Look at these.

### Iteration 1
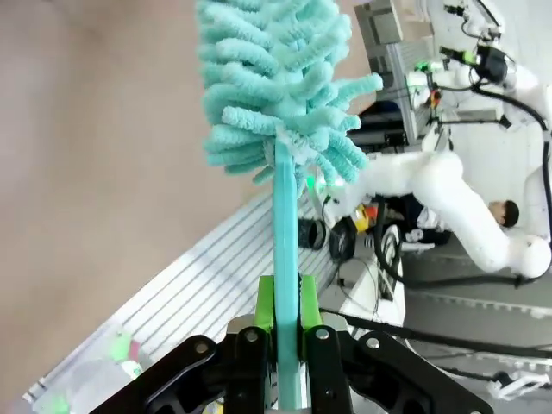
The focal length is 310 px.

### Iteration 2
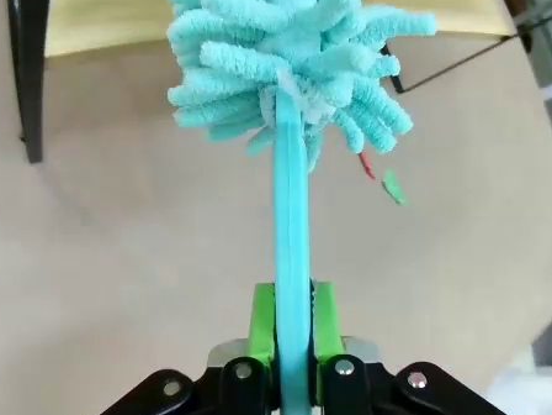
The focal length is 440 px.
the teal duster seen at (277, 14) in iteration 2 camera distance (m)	0.12
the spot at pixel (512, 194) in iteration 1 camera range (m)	2.78
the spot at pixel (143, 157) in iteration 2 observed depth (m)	0.34
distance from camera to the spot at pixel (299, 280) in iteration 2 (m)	0.12
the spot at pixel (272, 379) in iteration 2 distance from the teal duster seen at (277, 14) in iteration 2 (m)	0.10
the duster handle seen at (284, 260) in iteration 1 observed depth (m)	0.12
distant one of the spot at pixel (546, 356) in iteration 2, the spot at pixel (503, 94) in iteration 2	spot at pixel (546, 356) in iteration 2
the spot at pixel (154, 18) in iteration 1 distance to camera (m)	0.33
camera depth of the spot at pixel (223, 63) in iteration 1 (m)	0.12
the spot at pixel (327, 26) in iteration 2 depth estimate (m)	0.12
